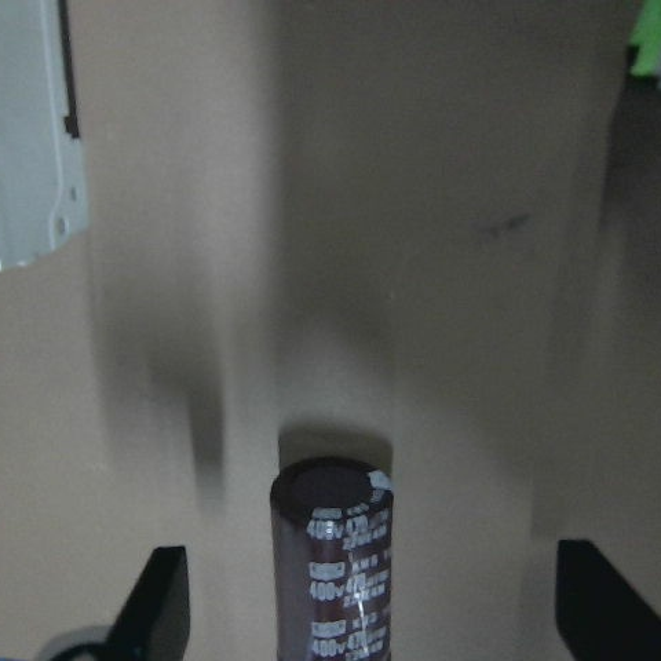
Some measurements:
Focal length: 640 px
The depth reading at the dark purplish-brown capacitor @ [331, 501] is six inches.
